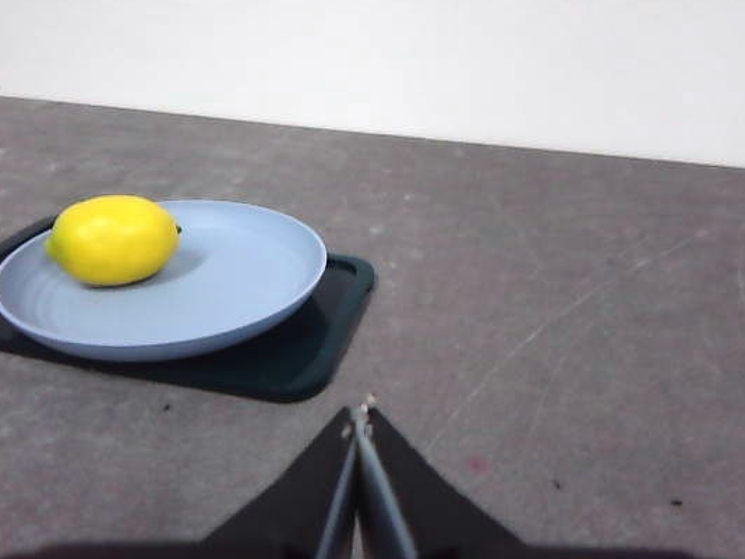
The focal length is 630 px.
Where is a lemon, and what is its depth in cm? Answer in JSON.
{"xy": [110, 240], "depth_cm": 38.5}
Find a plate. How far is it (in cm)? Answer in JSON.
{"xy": [246, 262], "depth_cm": 44.4}
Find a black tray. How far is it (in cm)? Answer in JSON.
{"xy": [283, 365], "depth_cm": 35.3}
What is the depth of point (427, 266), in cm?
47.5
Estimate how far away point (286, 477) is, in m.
0.097
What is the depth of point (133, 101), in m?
0.811
